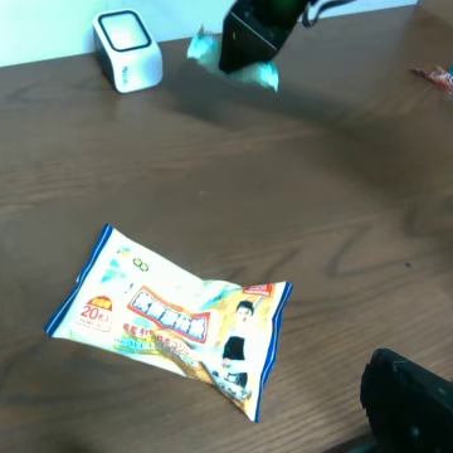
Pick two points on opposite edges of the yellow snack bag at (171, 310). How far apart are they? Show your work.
Actual span ~ 21.9 cm
Edge pixels: (81, 273), (274, 353)
Span in the image = sqrt((274 - 81)**2 + (353 - 273)**2) = 209 px
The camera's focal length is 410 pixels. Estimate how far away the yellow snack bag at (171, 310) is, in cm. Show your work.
Distance = focal length * actual span / span in the image = 410 * 21.9 / 209 = 43.0 cm
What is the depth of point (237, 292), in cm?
43.7
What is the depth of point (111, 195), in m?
0.538
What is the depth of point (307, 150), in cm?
62.2
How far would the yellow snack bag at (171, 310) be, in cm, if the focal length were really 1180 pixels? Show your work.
Distance = focal length * actual span / span in the image = 1180 * 21.9 / 209 = 123.6 cm
